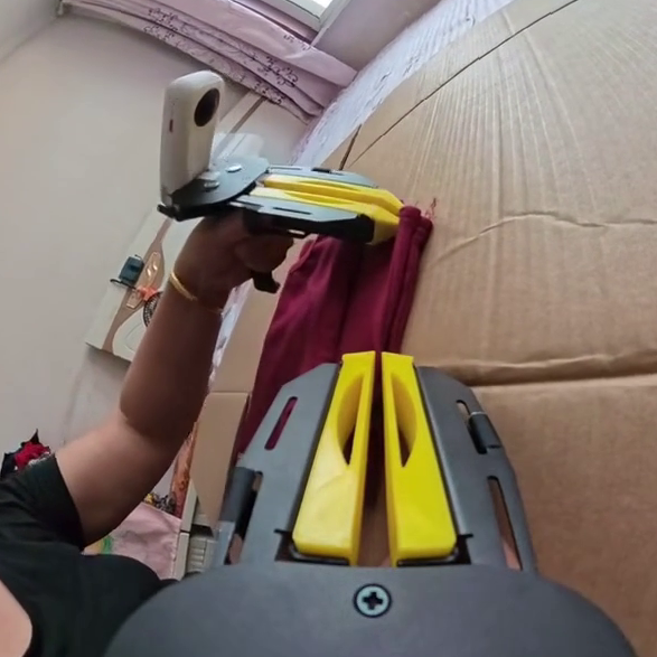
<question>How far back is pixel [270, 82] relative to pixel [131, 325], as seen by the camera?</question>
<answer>About 27.4 in.</answer>
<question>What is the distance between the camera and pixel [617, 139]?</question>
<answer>About 5.7 in.</answer>
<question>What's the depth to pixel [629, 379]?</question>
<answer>About 4.1 in.</answer>
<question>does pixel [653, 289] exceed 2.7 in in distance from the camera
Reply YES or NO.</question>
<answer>YES.</answer>
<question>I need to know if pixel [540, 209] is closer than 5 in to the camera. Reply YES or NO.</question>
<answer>NO.</answer>
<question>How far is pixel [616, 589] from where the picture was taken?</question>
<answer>About 2.5 in.</answer>
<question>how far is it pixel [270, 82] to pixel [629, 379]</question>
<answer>About 137.1 in.</answer>
